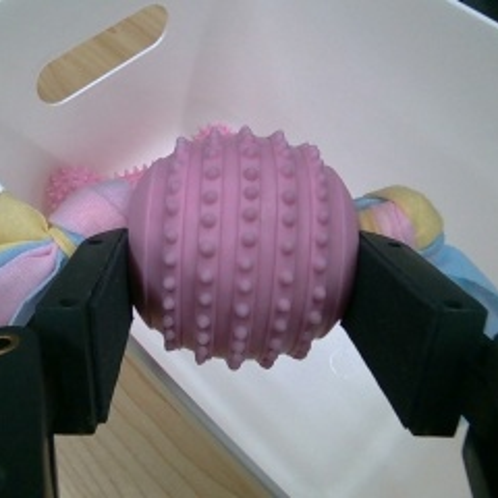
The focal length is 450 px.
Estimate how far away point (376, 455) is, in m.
0.233
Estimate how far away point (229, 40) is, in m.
0.270
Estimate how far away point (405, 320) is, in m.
0.078
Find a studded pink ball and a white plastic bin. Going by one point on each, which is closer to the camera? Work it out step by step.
Studded pink ball: at (243, 229), depth ≈ 8.8 cm
White plastic bin: at (436, 108), depth ≈ 21.2 cm
Depths: 8.8 < 21.2
Closer to the camera: studded pink ball
